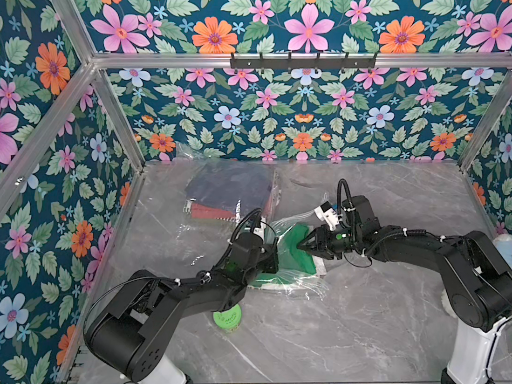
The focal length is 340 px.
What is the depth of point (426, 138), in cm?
118.4
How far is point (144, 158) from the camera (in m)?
1.256
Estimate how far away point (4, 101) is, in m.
0.687
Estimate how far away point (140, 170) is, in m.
1.242
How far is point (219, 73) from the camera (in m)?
0.995
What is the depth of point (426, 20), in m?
0.880
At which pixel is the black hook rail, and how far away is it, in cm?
(261, 63), 94.0 cm
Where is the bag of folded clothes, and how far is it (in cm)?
(215, 189), 101.9 cm
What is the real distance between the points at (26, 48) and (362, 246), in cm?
85.4
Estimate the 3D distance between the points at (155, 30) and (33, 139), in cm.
40.7
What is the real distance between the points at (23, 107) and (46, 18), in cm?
23.7
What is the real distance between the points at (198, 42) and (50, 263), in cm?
67.3
